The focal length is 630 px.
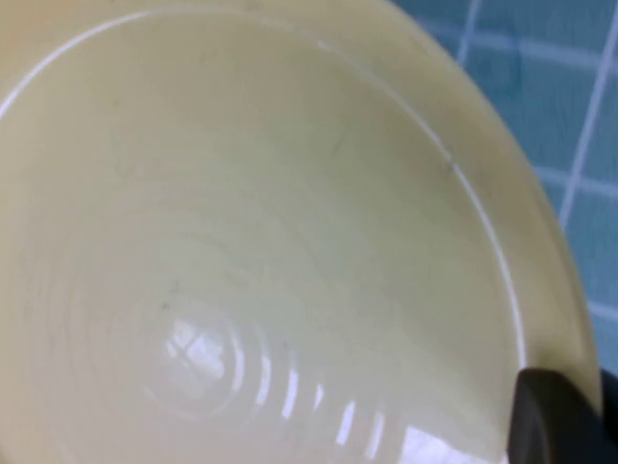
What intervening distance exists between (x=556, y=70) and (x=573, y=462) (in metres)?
0.197

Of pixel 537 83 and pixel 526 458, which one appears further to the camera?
pixel 537 83

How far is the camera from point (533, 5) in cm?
24.5

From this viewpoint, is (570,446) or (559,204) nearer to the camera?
(570,446)

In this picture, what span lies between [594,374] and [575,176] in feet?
0.489

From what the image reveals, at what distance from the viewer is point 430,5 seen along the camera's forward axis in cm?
25.4

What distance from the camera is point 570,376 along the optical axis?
11.4 centimetres

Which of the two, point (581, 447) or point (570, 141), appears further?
point (570, 141)

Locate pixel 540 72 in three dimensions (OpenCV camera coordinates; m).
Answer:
(0.089, -0.061, 0.245)

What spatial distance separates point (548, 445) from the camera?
0.280ft

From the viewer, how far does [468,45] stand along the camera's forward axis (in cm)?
25.1

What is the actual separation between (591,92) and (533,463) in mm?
183

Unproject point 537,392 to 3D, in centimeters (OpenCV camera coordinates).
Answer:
(3.7, 2.6, 10.2)

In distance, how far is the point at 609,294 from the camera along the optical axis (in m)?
0.241

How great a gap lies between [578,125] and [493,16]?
0.176 ft

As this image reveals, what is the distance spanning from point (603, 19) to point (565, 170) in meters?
0.058

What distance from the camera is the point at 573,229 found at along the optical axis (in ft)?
0.800

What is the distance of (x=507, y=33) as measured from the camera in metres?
0.247

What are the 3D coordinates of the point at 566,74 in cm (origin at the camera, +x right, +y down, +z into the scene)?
(9.8, -6.0, 24.3)

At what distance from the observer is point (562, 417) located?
0.092 m
